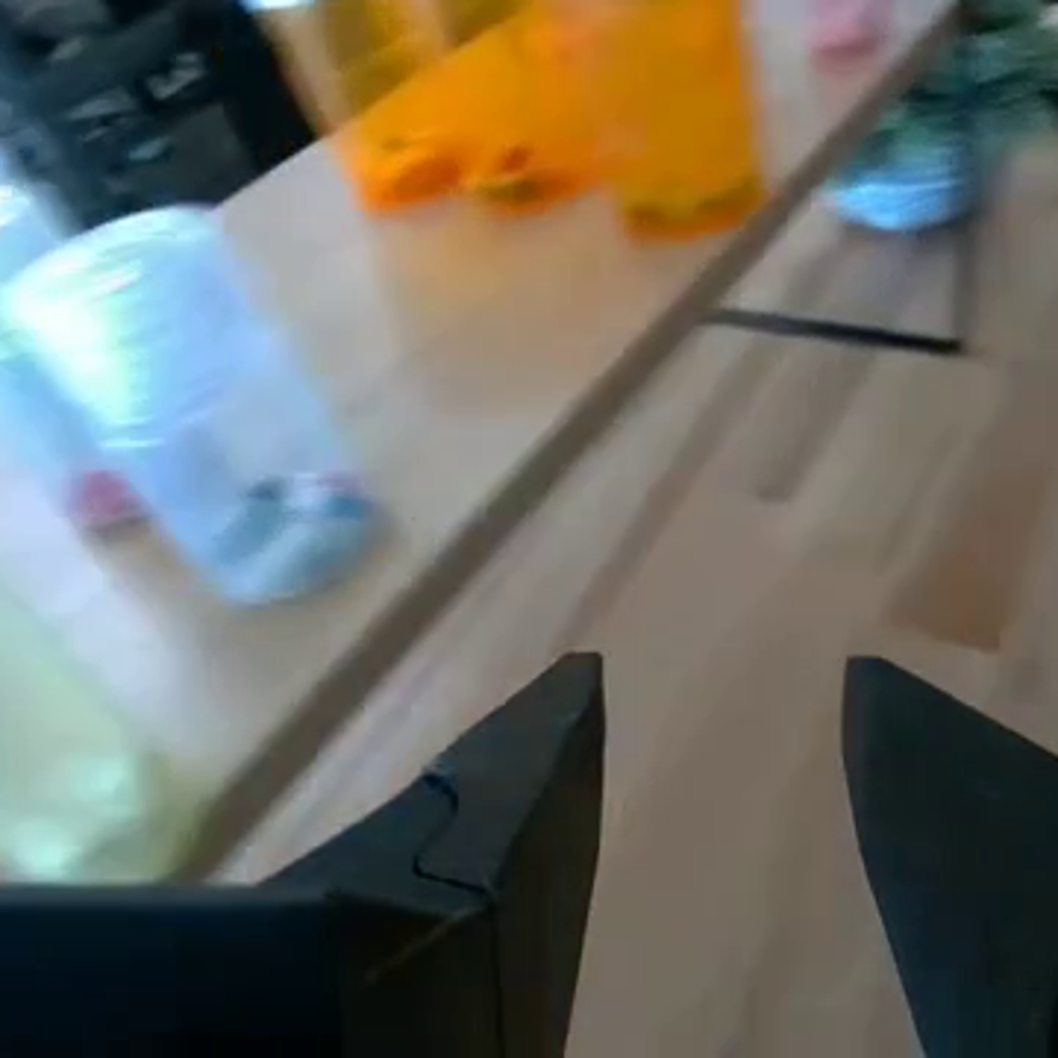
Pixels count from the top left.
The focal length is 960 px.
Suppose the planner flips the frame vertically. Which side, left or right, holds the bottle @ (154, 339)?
left
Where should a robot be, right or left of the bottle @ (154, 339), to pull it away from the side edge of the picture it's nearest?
right
